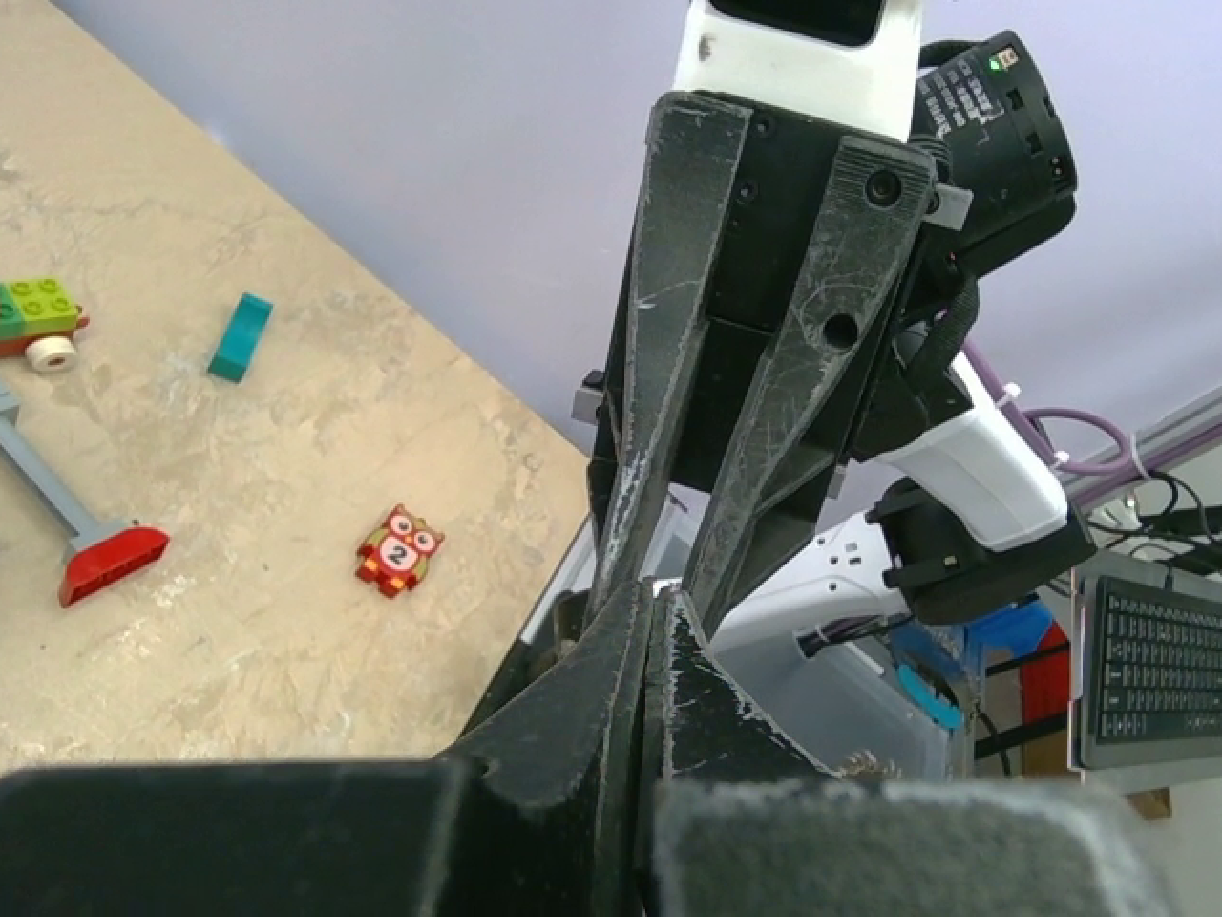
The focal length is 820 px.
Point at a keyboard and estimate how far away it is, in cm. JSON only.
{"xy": [1159, 654], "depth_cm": 70.1}
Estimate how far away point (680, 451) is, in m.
0.223
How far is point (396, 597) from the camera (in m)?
0.665
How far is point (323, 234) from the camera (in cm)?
80.7
